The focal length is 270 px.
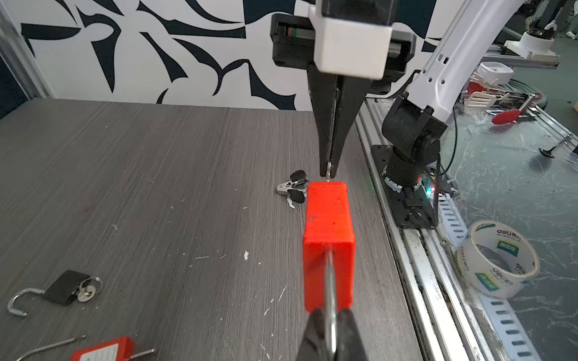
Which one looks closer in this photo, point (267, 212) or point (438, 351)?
point (438, 351)

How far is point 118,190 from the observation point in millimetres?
473

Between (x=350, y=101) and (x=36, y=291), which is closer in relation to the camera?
(x=350, y=101)

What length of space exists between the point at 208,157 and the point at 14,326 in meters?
0.302

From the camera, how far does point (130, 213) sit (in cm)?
43.9

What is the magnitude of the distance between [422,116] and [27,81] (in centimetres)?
83.5

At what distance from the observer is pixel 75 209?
447 millimetres

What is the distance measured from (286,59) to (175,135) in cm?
45.9

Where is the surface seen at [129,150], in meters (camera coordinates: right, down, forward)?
(-0.289, -0.053, 0.546)

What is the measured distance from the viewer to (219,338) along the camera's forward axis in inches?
12.31

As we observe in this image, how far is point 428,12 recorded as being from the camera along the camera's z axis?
56.9 centimetres

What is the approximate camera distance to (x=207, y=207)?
1.461 ft

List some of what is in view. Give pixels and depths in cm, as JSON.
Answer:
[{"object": "table", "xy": [143, 193], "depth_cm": 46.9}, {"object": "red padlock", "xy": [327, 235], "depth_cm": 10.0}]

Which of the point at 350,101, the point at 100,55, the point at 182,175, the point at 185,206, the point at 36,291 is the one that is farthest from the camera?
the point at 100,55

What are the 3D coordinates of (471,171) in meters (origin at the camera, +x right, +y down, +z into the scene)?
(0.374, -0.017, 0.498)

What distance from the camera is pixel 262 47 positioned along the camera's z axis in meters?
0.638

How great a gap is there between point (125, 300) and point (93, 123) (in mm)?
405

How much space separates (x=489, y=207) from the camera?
430mm
